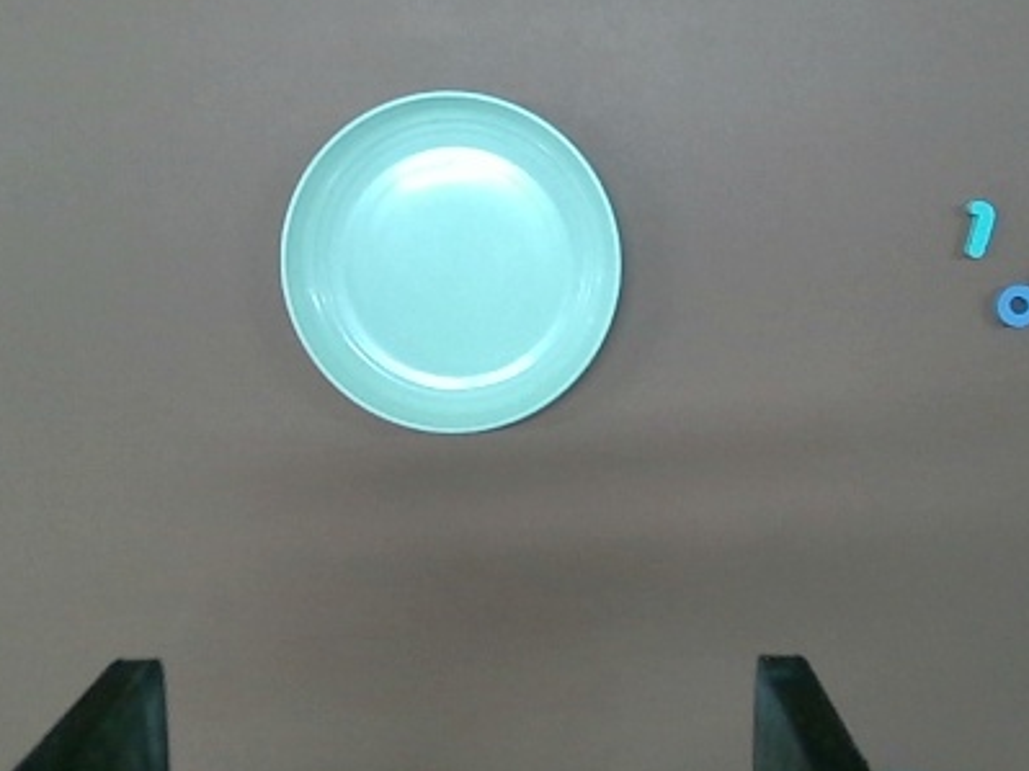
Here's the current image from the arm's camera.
Prompt: Please work out how wide the green plate is. In meters, please.
Response: 0.20 m

Prompt: Find the depth of the green plate. In meters, please.
Response: 0.60 m

